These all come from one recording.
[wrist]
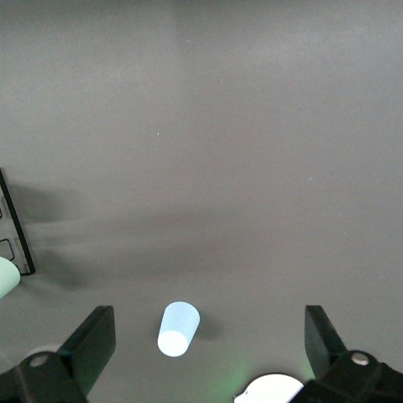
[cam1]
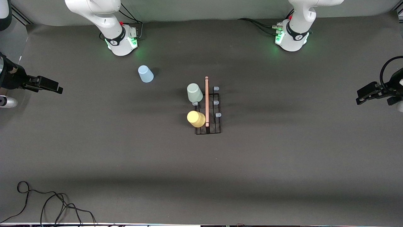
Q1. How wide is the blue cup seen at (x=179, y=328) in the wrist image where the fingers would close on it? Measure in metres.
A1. 0.068 m

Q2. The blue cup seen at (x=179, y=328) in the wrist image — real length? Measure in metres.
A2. 0.108 m

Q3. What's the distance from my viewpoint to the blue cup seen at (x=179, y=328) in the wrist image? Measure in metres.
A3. 0.602 m

